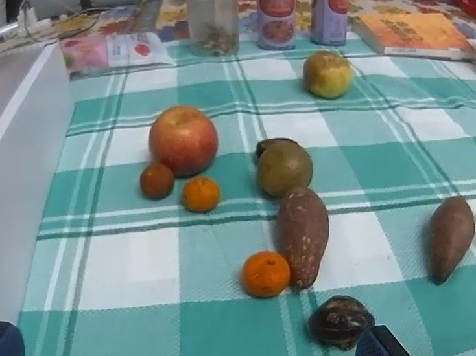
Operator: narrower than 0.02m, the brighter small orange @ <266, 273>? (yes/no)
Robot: no
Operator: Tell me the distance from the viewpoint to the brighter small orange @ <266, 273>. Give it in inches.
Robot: The brighter small orange @ <266, 273> sits about 10.2in away.
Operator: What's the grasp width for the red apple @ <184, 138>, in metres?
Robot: It's about 0.064m across.
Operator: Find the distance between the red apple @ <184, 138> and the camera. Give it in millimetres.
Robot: The camera is 354mm from the red apple @ <184, 138>.
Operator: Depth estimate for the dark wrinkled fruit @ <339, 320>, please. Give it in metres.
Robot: 0.222m or so.
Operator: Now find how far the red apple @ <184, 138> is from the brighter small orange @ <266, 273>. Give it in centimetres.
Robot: Around 15.3cm.
